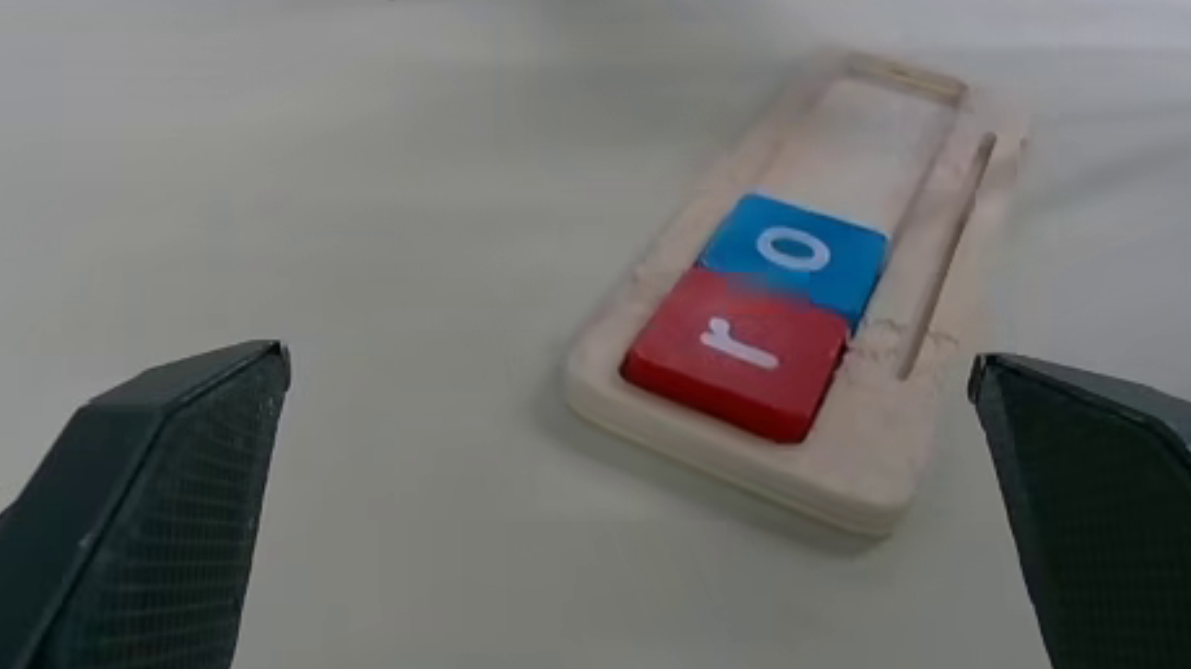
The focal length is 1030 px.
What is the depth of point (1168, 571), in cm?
7.1
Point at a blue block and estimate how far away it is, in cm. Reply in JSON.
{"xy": [782, 247], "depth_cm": 18.9}
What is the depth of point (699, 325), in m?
0.17
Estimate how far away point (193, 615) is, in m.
0.07
